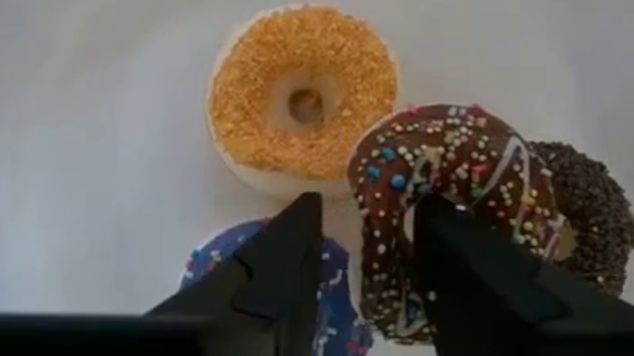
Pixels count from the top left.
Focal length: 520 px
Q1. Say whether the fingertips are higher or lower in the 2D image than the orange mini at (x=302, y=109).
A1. Lower.

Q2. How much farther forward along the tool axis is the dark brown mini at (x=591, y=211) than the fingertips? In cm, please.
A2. About 0.8 cm.

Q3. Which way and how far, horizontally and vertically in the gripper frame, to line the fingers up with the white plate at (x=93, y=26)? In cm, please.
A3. Left 7.1 cm and up 3.4 cm.

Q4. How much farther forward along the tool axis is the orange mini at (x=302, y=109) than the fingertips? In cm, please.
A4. About 2.3 cm.

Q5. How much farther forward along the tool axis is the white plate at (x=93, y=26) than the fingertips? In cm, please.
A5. About 4.2 cm.

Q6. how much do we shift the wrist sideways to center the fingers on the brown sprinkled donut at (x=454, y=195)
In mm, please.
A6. Right 16 mm.

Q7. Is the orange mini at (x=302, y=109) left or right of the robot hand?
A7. Left.

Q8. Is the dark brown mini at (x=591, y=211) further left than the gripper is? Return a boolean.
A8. False

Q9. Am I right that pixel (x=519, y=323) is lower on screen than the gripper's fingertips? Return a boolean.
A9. True.

